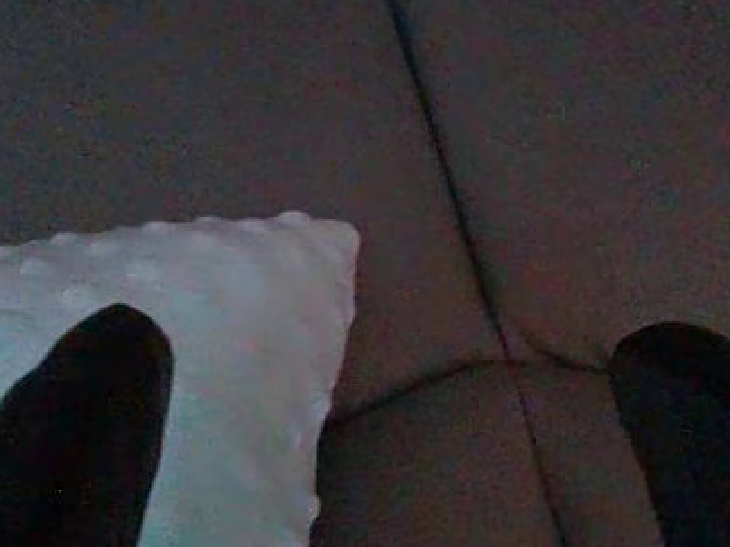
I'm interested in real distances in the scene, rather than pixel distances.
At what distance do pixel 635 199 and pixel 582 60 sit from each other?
0.298 feet

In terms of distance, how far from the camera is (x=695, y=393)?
3.27 inches

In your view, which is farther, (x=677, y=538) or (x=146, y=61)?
(x=146, y=61)

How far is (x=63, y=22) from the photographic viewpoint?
1.185 feet

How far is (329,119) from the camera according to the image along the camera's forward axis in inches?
14.08

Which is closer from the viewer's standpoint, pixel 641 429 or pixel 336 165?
pixel 641 429

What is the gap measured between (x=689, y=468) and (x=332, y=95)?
0.308 meters

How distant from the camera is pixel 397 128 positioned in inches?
14.29

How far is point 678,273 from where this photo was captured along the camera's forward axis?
0.322m

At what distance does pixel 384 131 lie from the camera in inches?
14.18

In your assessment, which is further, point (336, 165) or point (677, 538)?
point (336, 165)

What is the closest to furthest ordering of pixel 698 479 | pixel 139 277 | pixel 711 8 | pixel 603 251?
pixel 698 479, pixel 139 277, pixel 603 251, pixel 711 8

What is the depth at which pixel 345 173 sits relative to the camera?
34.3 centimetres

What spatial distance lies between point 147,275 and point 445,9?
29.2 cm

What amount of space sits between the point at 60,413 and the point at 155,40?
0.331 meters

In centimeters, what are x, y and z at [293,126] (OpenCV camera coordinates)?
(-3.5, -7.1, 35.2)

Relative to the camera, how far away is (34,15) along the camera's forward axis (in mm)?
362

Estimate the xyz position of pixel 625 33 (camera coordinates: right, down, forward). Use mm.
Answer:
(139, -128, 396)

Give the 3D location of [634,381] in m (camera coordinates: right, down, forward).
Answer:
(0.036, 0.014, 0.097)

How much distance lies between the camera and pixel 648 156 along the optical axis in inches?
13.92

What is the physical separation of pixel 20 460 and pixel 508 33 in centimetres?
38.3

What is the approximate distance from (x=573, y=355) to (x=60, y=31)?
29.0cm

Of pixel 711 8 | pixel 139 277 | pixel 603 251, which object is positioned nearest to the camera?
pixel 139 277
